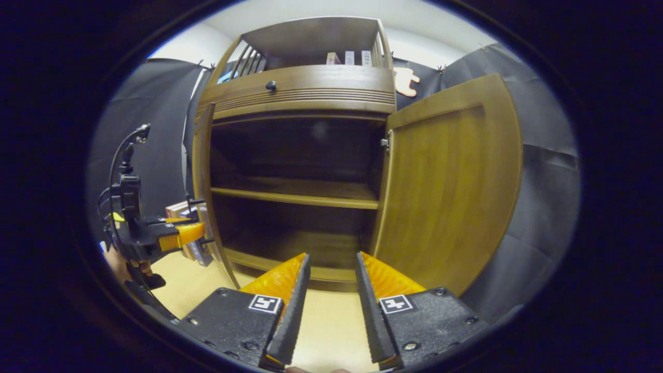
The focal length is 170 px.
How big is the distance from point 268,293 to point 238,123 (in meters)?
0.420

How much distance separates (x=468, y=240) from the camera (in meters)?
0.111

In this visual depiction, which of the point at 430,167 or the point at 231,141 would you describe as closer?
the point at 430,167

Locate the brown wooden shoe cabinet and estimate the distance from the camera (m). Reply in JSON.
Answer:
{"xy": [298, 96], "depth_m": 0.296}

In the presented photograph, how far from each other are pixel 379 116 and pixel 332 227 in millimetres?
571

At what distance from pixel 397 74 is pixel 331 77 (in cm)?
82.0

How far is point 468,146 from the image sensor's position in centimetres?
11.5

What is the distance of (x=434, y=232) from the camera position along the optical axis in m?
0.169

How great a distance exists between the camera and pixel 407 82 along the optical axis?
744 millimetres

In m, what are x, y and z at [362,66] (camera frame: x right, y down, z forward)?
(0.070, -0.328, 0.277)

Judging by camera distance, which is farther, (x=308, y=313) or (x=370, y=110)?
(x=308, y=313)

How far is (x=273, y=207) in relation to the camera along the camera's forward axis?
0.720 meters

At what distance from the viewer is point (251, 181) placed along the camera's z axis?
528 millimetres

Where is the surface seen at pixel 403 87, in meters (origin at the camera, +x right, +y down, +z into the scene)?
(0.428, -0.710, 0.756)

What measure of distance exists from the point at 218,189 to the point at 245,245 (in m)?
0.290

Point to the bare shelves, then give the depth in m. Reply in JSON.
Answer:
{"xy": [296, 195], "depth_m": 0.389}

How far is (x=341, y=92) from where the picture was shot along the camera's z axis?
29.0 centimetres

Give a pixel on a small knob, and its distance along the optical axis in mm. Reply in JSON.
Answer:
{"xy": [270, 85], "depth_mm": 281}

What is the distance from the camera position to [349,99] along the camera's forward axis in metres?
0.292

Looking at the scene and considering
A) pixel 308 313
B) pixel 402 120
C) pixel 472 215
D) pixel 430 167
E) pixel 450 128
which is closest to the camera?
pixel 472 215
